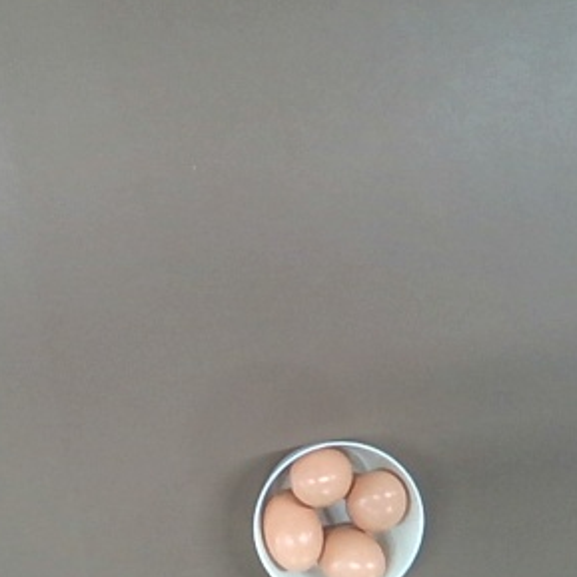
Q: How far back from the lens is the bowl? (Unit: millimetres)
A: around 548 millimeters
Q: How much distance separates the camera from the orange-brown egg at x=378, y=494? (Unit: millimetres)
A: around 535 millimeters
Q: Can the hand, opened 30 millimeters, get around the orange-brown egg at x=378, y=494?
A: no
